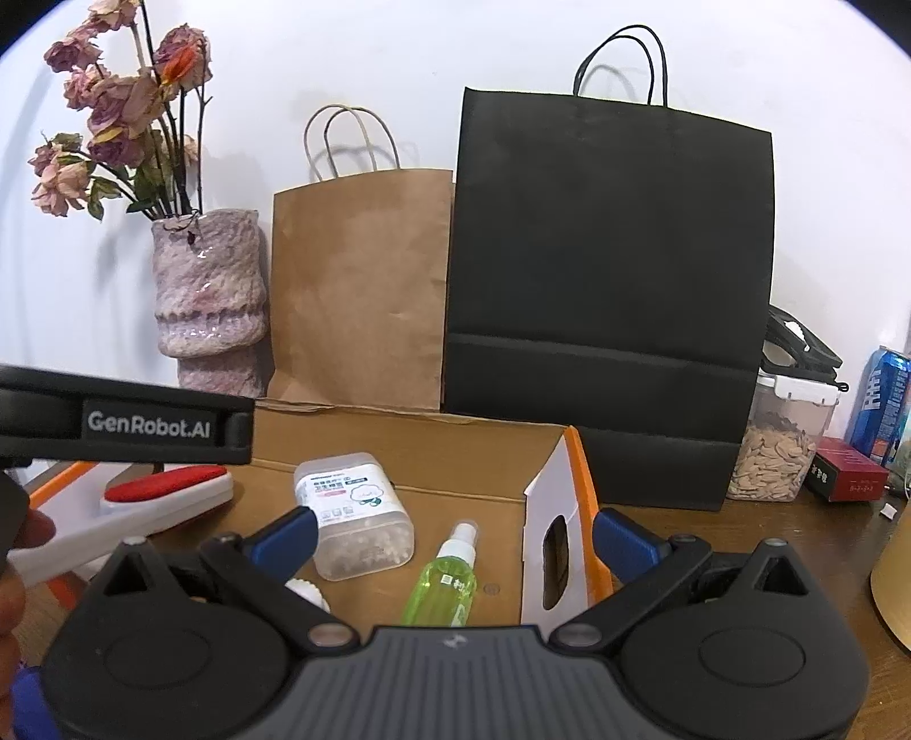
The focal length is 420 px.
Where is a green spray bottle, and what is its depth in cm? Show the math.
Position in the image: (444, 589)
Endpoints: (423, 569), (476, 584)
Apparent size = sqrt((476 - 423)^2 + (584 - 569)^2) = 55 px
Physical size: about 2.9 cm
Distance = focal length * physical size / apparent size = 420 * 2.9 / 55 = 22.1 cm
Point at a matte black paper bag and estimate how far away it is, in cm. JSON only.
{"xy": [612, 240], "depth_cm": 26.9}
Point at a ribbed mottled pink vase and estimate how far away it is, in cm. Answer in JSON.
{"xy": [210, 304], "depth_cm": 35.2}
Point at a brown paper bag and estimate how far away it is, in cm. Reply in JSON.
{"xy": [358, 245], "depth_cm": 35.1}
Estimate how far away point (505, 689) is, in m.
0.04
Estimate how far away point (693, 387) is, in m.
0.29
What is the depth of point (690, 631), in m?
0.05
